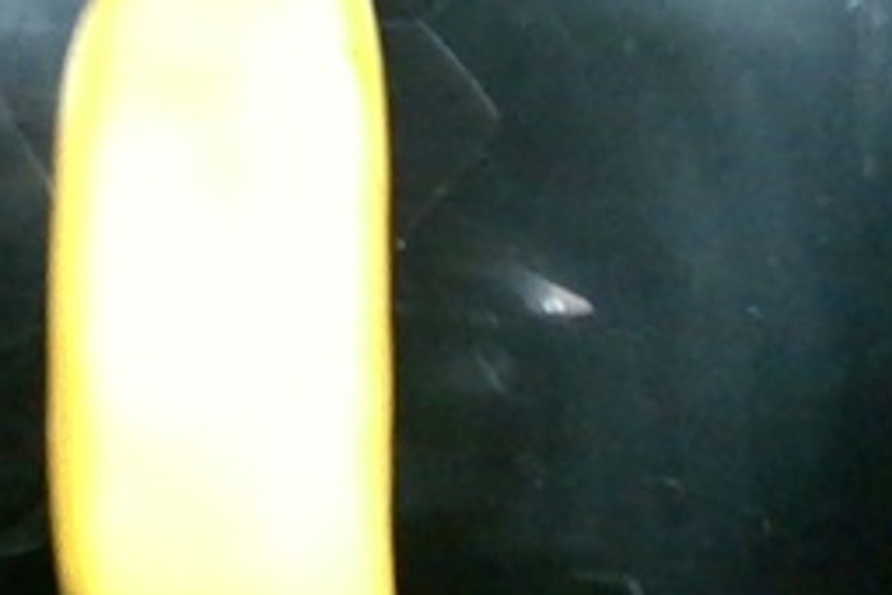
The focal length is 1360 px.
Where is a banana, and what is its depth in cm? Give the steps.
Pixel: (222, 446)
Edges: (47, 448), (392, 386)
Size in the image = √((392 − 47)² + (448 − 386)²) = 351 px
True size ≈ 3.6 cm
Depth = focal length × true size ÷ size in the image = 1360 × 3.6 ÷ 351 = 13.9 cm
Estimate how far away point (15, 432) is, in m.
0.173
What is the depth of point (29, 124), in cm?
16.9
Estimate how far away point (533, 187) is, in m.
0.168
